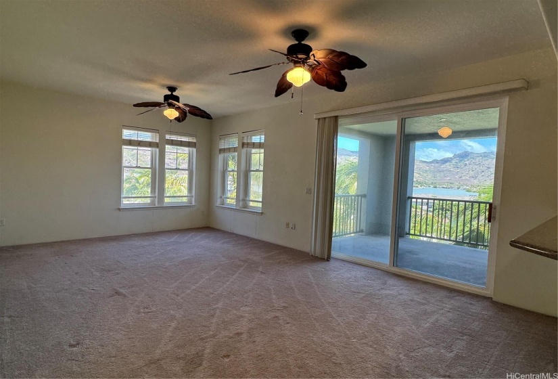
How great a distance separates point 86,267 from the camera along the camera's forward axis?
3957mm

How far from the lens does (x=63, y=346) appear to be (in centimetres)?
219

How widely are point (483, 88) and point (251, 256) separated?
3.82m

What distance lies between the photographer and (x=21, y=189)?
5004mm

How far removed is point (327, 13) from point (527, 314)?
3467 mm

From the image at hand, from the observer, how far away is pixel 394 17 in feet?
8.35

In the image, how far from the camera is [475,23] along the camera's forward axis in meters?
2.58

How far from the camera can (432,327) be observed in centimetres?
263

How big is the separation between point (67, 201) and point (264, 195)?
3.63 m

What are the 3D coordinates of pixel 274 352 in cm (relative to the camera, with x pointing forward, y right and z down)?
(220, -3, 121)

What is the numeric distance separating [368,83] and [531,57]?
1805 mm

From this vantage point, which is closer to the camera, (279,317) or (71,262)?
(279,317)

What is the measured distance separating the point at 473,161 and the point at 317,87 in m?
2.34

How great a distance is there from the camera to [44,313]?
2660mm

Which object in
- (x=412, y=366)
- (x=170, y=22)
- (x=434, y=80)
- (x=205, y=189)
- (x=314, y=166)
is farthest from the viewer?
(x=205, y=189)

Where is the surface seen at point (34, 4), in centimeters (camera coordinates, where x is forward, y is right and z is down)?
(249, -205, -155)

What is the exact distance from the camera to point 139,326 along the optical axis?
250 centimetres

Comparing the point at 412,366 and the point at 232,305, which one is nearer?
the point at 412,366

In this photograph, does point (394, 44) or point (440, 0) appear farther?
point (394, 44)

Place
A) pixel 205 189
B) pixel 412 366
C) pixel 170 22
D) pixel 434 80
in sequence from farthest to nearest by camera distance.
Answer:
pixel 205 189 → pixel 434 80 → pixel 170 22 → pixel 412 366

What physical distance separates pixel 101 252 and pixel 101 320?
99.3 inches

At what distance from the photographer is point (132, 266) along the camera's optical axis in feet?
13.3

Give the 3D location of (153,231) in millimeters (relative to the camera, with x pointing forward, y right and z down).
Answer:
(6527, -2748, 914)
